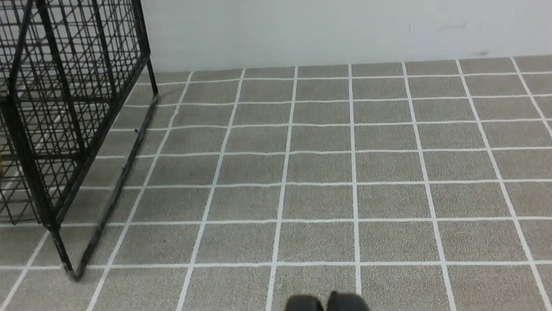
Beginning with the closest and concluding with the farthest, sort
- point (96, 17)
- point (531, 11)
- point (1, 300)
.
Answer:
point (1, 300) → point (96, 17) → point (531, 11)

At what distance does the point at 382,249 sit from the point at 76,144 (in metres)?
0.225

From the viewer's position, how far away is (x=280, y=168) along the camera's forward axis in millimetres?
454

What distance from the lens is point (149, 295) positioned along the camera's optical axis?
0.354 meters

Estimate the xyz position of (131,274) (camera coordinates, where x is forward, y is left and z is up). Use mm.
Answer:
(369, 83, -69)

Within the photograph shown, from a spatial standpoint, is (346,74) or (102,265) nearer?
(102,265)

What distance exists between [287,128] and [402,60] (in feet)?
0.511

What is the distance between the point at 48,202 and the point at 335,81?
29.9cm

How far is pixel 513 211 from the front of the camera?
15.41 inches

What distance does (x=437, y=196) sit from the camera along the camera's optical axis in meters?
0.411

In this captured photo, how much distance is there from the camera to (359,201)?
413 millimetres

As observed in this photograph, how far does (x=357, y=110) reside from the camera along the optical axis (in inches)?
20.40

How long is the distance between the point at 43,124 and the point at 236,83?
16.5cm

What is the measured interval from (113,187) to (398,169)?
7.84 inches

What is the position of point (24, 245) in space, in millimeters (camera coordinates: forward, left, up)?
(401, 155, -56)

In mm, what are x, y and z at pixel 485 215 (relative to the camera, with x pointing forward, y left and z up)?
(389, -130, -37)

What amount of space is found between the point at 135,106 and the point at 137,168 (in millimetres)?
101

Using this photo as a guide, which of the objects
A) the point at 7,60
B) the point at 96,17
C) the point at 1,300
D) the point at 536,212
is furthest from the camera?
the point at 7,60

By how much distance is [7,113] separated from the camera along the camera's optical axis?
0.996 feet

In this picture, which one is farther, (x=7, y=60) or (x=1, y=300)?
(x=7, y=60)

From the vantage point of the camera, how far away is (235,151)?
1.568 ft

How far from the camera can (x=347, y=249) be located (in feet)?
1.226

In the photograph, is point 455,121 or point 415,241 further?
point 455,121
